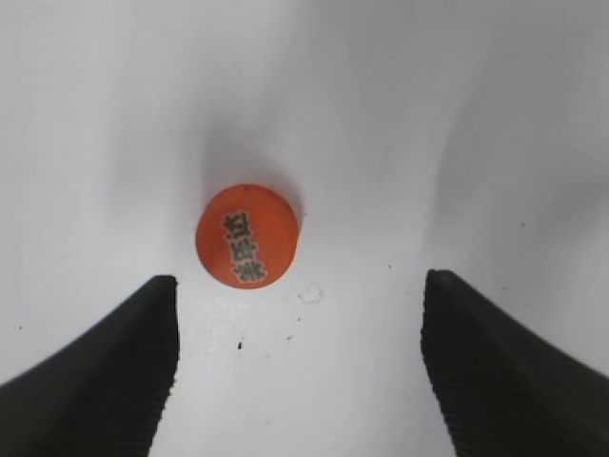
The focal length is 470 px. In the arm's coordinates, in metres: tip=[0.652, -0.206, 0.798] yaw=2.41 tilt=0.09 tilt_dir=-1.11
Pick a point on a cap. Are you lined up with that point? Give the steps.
Cap: pixel (248, 235)
Going straight down, the gripper lands at: (307, 263)
Error right in the picture: about -0.016 m
Error up in the picture: about 0.014 m
Picture right, in the arm's axes = (cos(yaw), sin(yaw)) = (cos(2.41), sin(2.41)) = (-0.744, 0.668)
Picture up, in the arm's axes = (-sin(yaw), cos(yaw)) = (-0.668, -0.744)
Move = error right * picture right + error up * picture up = -0.016 * (-0.744, 0.668) + 0.014 * (-0.668, -0.744) = (0.003, -0.021) m
Target = tip + move = (0.652, -0.206) + (0.003, -0.021) = (0.655, -0.227) m
Length of the move = sqrt(0.003^2 + (-0.021)^2) = 0.021 m
Lined up (within 0.02 m)? 0.021 >= 0.02, so no
